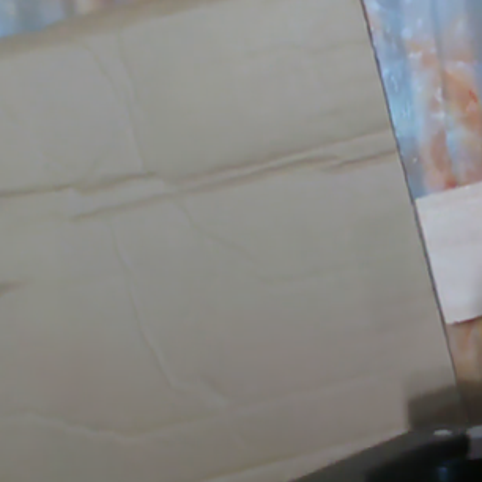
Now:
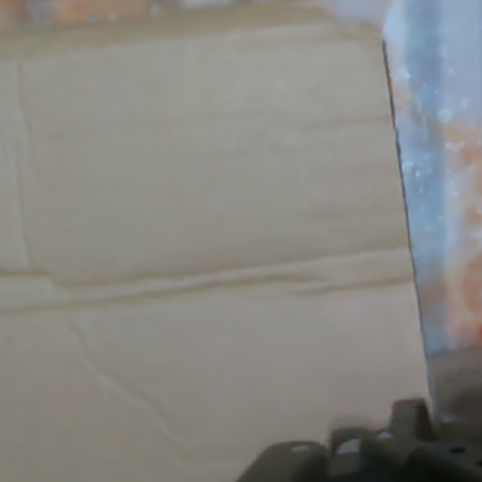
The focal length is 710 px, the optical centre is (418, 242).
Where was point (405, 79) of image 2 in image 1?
[376, 10]
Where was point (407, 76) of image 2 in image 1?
[377, 7]
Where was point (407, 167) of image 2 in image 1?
[385, 74]
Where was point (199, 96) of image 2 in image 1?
[238, 41]
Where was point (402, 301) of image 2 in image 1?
[391, 168]
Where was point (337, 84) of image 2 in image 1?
[330, 21]
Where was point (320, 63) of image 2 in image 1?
[316, 8]
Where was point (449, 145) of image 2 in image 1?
[412, 55]
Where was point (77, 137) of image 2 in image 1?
[162, 79]
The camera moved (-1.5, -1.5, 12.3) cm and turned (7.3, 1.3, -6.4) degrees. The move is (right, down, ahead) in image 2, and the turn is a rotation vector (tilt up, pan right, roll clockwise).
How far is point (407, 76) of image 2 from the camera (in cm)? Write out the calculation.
Same point in image 1: (377, 7)
Lens distortion: small
Corrected for the turn = (377, 7) rotated by (-7.3, -1.3, 6.4) degrees = (383, 100)
Disparity in x = 383 - 407 = -24 px
Pixels from centre = 383 - 418 = -35 px
Depth = (focal length × move right - pixels from centre × move ahead) / disparity = (710 × (-1.5) - (-35) × 12.3) / (-24) = (-1065 - (-430.5)) / (-24) = -634.5 / (-24) = 26.4 cm
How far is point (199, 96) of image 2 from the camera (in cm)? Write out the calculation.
Same point in image 1: (238, 41)
Lens distortion: small
Corrected for the turn = (238, 41) rotated by (-7.3, -1.3, 6.4) degrees = (244, 116)
Disparity in x = 244 - 199 = 45 px
Pixels from centre = 244 - 418 = -174 px
Depth = (focal length × move right - pixels from centre × move ahead) / disparity = (710 × (-1.5) - (-174) × 12.3) / 45 = (-1065 - (-2140.2)) / 45 = 1075.2 / 45 = 23.9 cm
